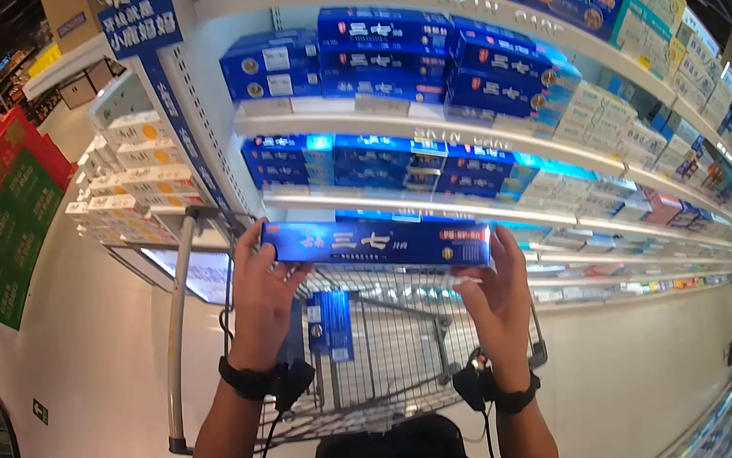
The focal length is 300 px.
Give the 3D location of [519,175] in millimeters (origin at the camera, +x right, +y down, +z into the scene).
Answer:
(358, -126, 613)

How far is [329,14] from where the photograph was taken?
1.310 feet

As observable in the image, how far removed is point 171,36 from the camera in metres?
0.261

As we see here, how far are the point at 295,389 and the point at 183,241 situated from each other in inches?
15.25

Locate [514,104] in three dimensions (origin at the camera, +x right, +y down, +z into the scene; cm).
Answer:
(26.6, -22.3, 44.7)

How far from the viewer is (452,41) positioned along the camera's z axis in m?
0.417

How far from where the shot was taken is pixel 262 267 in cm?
28.1

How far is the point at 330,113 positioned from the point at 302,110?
0.178ft

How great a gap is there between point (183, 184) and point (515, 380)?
661 millimetres

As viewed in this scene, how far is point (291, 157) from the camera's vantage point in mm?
602

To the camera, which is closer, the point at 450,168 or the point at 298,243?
the point at 298,243

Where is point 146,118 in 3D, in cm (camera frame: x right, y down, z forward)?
(-45.0, -23.7, 45.5)

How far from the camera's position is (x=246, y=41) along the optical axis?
47.0cm

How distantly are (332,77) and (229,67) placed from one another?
0.641ft

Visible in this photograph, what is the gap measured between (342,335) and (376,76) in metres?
0.700

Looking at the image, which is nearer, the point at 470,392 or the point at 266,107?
the point at 470,392

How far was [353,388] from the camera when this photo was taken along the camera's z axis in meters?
0.831

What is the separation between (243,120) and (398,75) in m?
0.299

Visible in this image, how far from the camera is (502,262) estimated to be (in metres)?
0.278

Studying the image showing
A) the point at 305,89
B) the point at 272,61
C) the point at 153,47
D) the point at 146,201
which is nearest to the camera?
the point at 153,47

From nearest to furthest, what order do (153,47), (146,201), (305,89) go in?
(153,47)
(305,89)
(146,201)

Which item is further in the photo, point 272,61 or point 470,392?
point 272,61

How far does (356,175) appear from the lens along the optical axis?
0.651m
